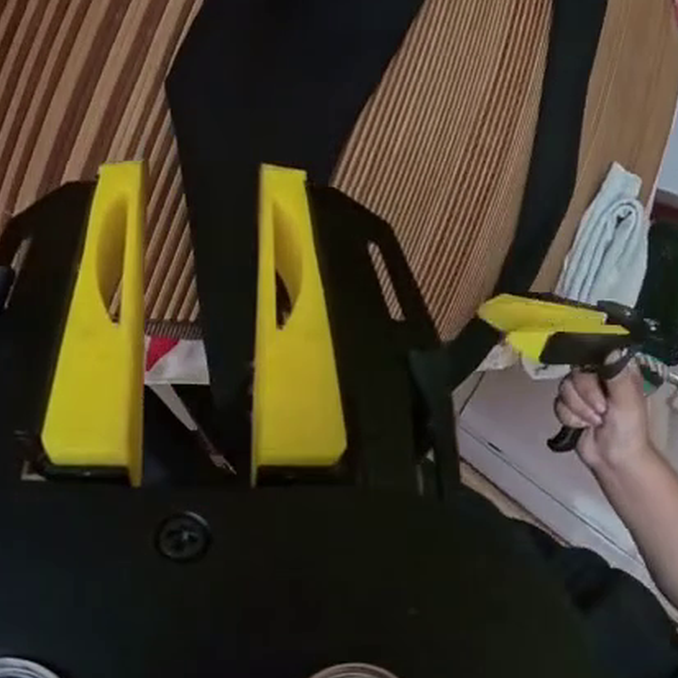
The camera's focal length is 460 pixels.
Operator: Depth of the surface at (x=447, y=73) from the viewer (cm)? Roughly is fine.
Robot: 32 cm
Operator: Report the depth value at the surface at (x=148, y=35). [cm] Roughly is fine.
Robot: 16 cm
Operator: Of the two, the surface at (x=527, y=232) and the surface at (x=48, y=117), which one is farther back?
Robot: The surface at (x=527, y=232)
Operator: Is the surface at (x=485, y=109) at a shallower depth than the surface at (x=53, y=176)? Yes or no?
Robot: No
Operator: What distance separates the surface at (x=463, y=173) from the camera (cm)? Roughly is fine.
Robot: 40 cm
